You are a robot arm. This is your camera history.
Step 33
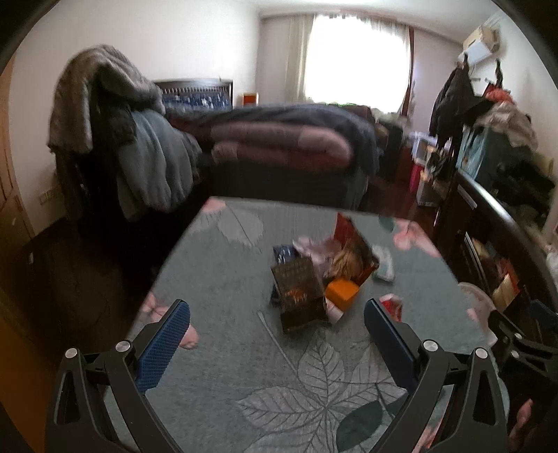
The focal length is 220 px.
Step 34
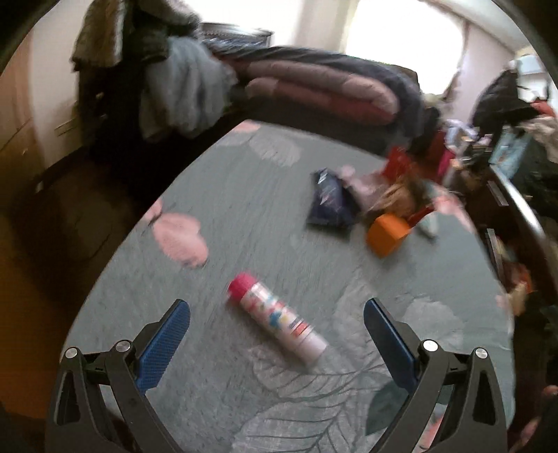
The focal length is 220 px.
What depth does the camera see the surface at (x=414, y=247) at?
Roughly 244 mm.
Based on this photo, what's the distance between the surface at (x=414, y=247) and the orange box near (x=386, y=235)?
Best guess: 78 mm.
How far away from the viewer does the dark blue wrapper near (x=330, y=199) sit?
About 248 mm.
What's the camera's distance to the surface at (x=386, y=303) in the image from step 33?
About 238 mm.
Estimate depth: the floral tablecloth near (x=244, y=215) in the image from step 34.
Close to 233 mm.
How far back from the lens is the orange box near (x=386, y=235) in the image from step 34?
That's 207 mm.
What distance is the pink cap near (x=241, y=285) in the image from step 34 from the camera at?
The camera is 156 mm from the pink cap near (x=241, y=285) in the image from step 34.
